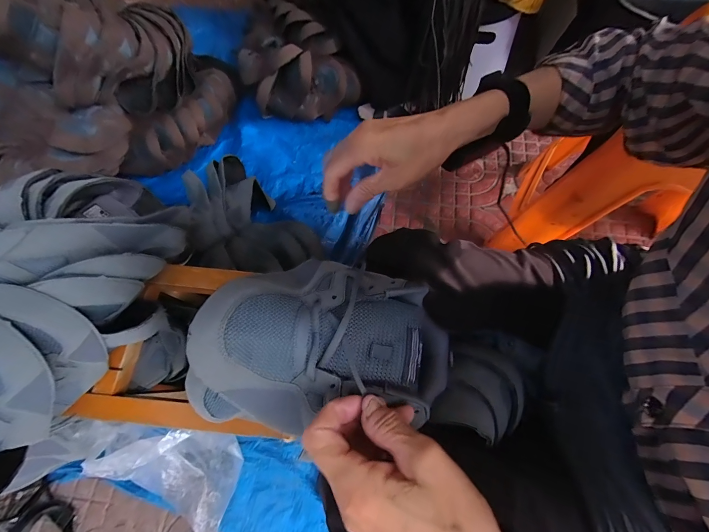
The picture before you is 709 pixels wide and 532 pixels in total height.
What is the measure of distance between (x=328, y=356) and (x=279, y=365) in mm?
36

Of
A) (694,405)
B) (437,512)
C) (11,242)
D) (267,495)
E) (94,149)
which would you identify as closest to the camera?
(437,512)

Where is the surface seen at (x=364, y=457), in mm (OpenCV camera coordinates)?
(6, 113, 180)

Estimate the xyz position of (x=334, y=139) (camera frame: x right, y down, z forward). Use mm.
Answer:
(-67, -422, 1028)

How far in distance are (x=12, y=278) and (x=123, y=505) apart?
0.609 m

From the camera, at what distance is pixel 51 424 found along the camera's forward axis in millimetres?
358

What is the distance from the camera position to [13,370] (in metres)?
0.300

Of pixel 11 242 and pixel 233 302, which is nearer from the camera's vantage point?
pixel 233 302

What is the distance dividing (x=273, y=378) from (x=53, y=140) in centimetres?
84.8

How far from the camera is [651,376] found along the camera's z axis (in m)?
0.201

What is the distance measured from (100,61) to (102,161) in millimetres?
221

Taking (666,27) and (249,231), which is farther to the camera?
(249,231)

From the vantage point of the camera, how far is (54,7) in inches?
24.39

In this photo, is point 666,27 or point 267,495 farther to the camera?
point 267,495

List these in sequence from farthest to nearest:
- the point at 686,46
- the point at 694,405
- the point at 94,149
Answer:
the point at 94,149 > the point at 686,46 > the point at 694,405

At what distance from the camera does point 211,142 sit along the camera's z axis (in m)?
0.951

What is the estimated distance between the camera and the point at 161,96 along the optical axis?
0.816m

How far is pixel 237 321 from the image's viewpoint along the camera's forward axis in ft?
0.702

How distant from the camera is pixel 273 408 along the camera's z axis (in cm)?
23.2

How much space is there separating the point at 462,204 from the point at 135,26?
0.918 meters

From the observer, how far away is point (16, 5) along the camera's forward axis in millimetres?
561

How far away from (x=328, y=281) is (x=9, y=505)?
0.826 metres

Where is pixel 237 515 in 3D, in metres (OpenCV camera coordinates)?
(-0.241, 0.512, 0.630)
